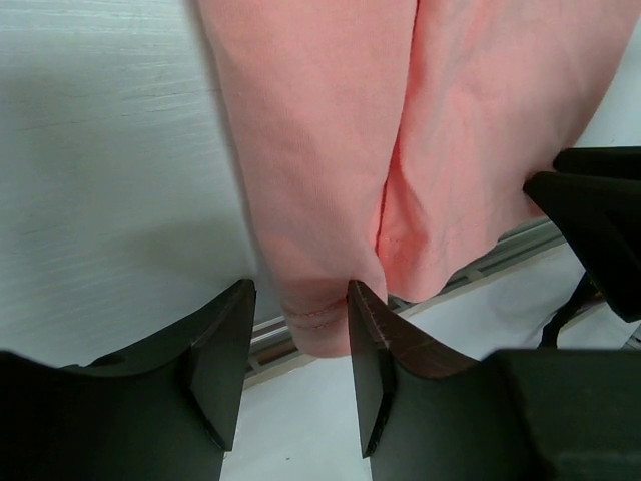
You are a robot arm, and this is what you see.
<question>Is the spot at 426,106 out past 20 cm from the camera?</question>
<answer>no</answer>
